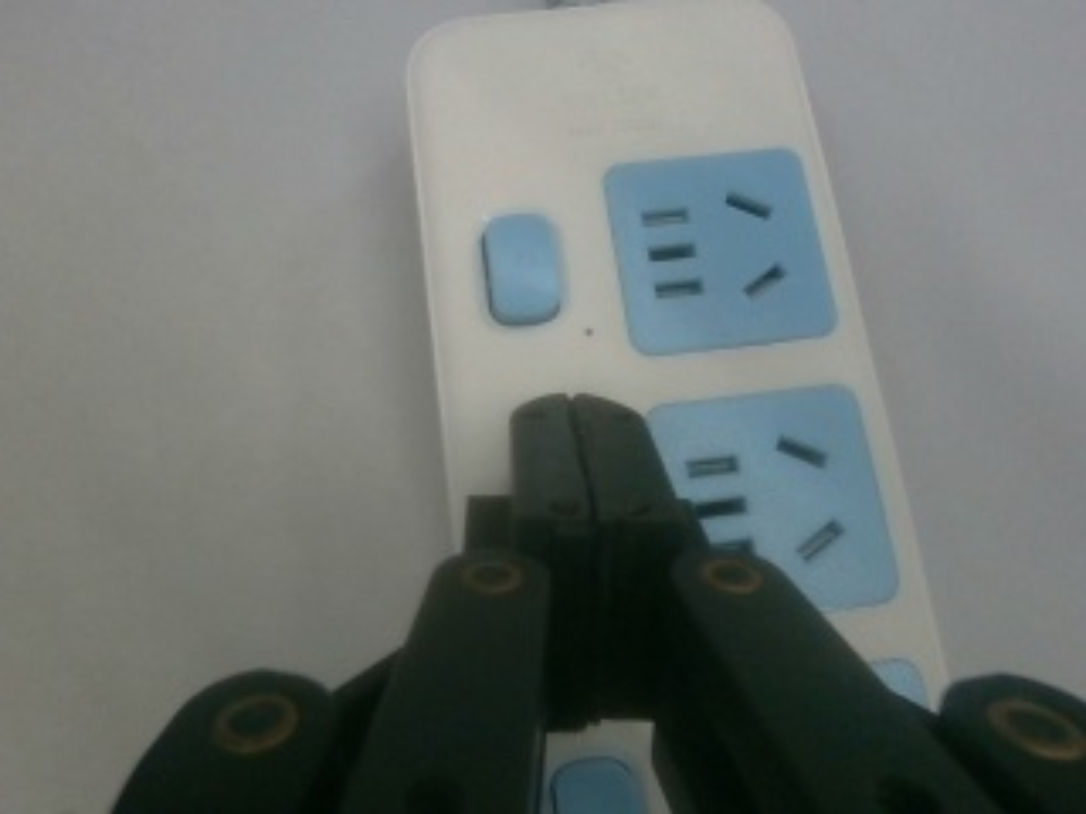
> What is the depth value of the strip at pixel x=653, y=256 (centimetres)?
12.2 cm
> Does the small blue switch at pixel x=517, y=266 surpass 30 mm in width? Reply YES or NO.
NO
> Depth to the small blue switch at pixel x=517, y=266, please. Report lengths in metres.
0.120 m
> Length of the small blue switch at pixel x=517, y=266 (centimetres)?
1.8 cm
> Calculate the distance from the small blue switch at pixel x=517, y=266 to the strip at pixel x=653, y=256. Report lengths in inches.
0.9 in
